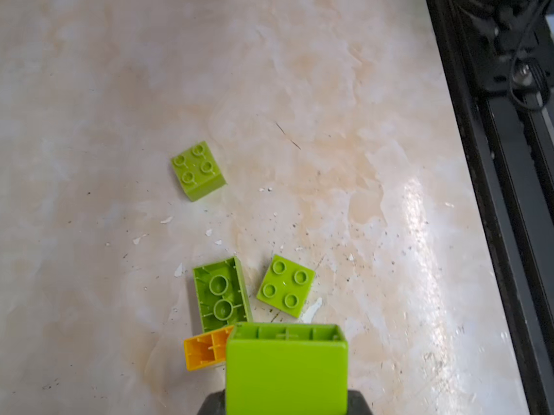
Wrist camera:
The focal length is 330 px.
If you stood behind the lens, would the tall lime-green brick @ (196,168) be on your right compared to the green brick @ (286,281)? no
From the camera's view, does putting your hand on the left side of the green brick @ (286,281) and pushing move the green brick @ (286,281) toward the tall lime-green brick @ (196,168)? no
